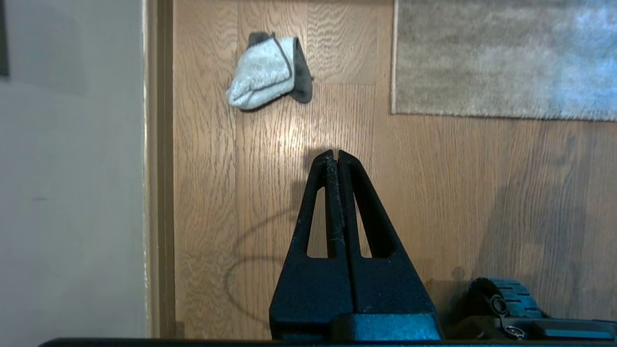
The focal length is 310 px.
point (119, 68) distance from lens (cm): 43.5
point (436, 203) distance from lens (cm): 59.8
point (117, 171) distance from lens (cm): 44.6
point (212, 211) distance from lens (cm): 59.6
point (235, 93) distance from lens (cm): 48.6
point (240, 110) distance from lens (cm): 58.0
